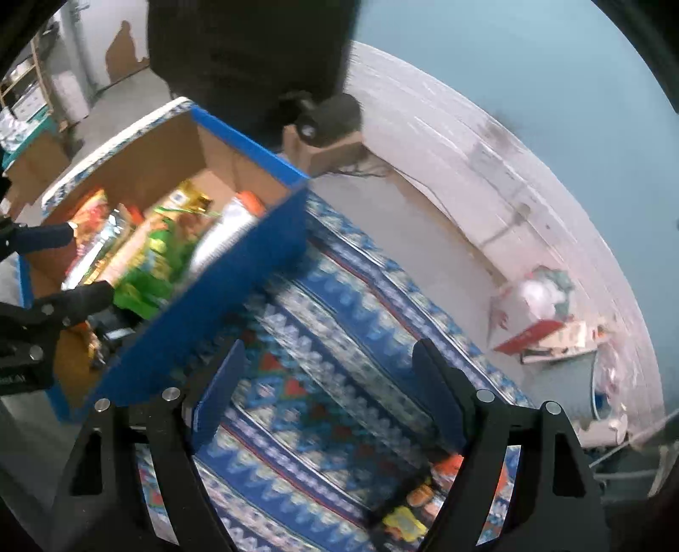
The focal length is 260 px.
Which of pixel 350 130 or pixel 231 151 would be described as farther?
pixel 350 130

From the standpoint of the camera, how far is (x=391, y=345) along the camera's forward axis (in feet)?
0.884

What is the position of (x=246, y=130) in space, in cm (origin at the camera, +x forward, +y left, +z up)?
(71.1, 26.0, 45.3)

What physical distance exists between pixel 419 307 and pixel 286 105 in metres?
0.757

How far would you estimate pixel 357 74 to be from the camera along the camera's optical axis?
686mm

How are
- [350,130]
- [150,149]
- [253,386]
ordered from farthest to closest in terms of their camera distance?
[350,130] > [150,149] > [253,386]

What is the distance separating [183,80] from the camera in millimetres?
507

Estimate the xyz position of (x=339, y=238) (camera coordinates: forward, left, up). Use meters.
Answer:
(0.307, -0.013, 0.042)

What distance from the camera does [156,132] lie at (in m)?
0.244

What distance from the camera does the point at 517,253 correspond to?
0.648 meters

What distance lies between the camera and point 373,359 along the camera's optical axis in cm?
26.2

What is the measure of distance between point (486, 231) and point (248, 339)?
765 millimetres

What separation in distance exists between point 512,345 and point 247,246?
731 mm

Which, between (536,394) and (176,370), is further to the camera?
(536,394)

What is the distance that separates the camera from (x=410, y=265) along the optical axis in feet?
2.523

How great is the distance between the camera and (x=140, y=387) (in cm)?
18.0

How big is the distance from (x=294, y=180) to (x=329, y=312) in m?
0.132
